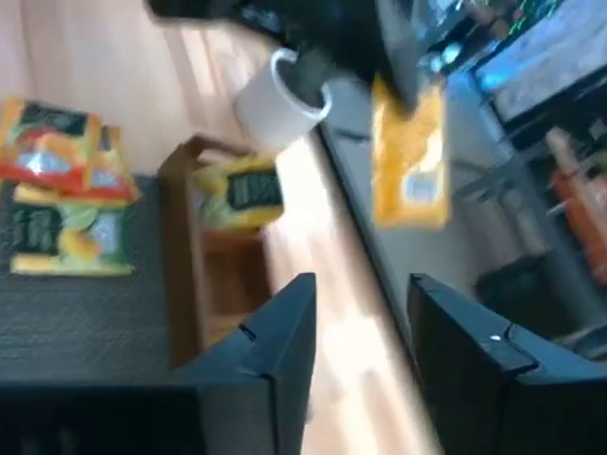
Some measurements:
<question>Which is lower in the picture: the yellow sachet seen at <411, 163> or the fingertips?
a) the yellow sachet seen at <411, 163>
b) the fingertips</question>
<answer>b</answer>
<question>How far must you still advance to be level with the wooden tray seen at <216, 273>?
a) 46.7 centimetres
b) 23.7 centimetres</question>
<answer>b</answer>
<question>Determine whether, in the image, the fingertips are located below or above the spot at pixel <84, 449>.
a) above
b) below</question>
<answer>a</answer>
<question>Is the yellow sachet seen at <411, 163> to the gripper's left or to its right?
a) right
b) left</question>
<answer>a</answer>
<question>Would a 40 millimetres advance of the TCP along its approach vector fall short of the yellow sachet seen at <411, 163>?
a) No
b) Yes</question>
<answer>b</answer>
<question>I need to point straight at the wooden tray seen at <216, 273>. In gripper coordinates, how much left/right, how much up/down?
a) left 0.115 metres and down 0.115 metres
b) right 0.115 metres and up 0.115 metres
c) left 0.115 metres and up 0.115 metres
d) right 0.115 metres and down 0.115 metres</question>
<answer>a</answer>
